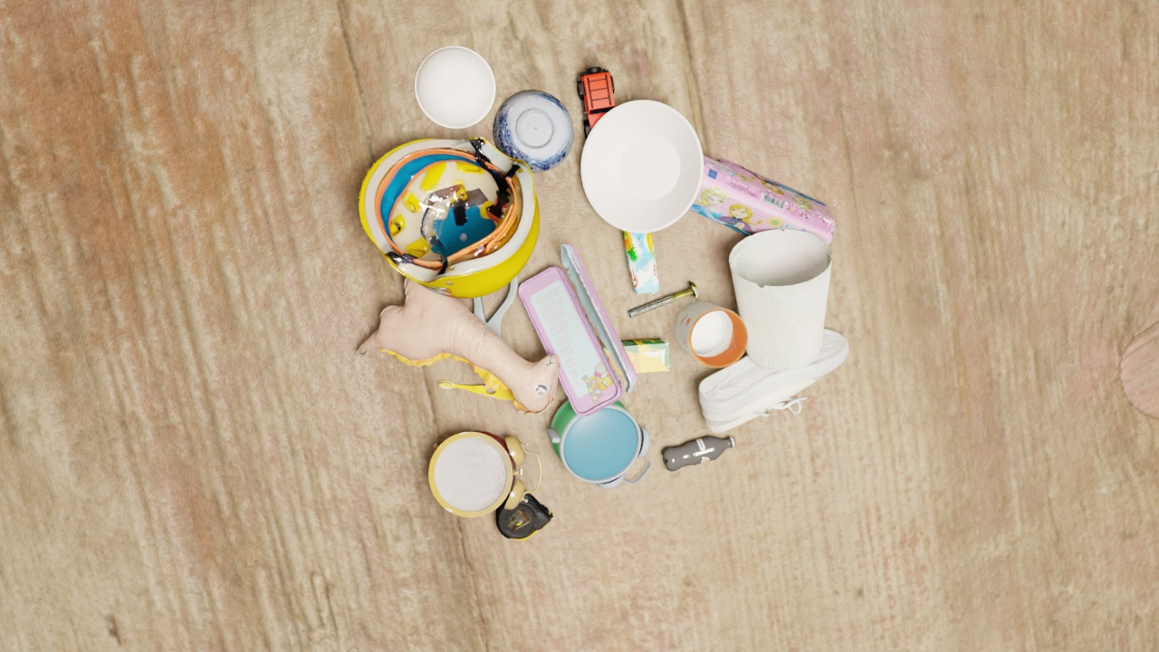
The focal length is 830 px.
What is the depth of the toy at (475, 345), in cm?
114.4
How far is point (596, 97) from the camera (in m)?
1.119
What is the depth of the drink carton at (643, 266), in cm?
118.1
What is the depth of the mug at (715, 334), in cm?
117.6
